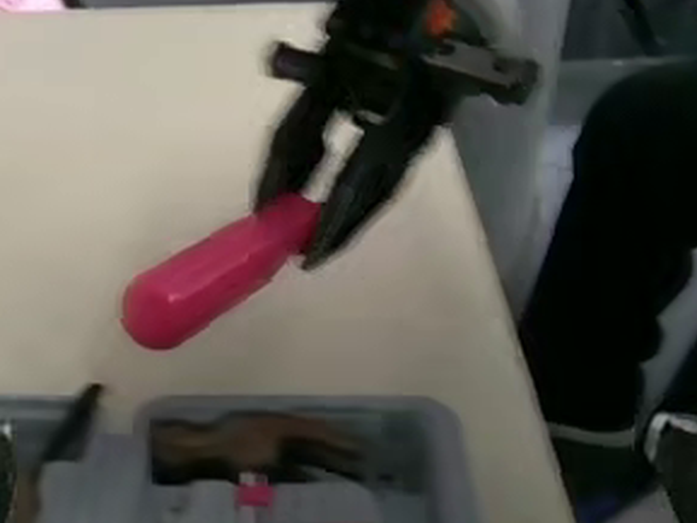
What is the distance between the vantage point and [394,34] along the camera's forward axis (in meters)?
0.319

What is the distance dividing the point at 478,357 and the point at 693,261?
0.769 m

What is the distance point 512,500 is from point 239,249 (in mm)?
133

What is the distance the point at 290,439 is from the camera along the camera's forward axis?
32.5cm

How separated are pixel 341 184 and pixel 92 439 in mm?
126

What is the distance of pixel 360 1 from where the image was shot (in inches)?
12.75

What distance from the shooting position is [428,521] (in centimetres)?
30.4

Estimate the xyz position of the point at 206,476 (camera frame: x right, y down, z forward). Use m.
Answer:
(-0.049, 0.075, 0.320)

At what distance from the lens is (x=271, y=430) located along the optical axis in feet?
1.077

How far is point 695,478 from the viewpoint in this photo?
0.097 meters

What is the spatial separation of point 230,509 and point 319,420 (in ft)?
0.165

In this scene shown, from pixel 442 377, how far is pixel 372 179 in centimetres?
10.7

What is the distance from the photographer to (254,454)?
1.053 ft

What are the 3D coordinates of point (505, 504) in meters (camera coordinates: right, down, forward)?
(0.054, 0.085, 0.326)

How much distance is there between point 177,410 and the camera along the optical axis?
33.6 cm

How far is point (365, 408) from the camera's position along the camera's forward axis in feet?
1.110

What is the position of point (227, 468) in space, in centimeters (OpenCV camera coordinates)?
(-4.2, 7.2, 32.0)
